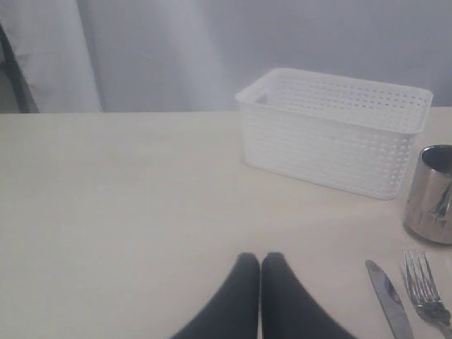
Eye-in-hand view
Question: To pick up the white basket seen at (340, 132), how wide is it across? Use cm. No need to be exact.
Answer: 20

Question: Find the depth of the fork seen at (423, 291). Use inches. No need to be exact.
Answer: 14

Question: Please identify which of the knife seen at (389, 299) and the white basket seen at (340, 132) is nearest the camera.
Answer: knife

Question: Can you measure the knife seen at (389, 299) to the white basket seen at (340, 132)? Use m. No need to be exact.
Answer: 0.18

